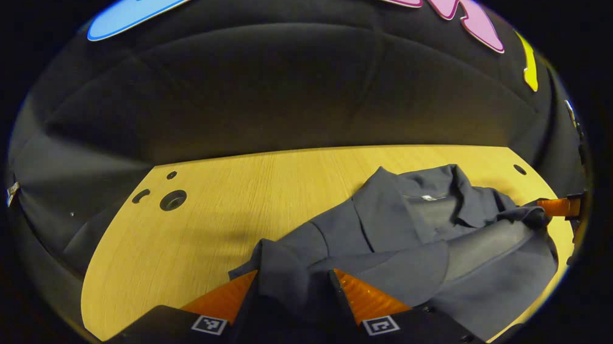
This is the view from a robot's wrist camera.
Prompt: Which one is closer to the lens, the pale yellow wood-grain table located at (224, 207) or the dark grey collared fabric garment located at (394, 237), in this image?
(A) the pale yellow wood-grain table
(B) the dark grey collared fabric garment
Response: (B)

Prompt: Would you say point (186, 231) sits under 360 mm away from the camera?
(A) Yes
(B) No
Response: (A)

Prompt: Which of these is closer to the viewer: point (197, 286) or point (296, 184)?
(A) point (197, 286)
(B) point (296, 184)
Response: (A)

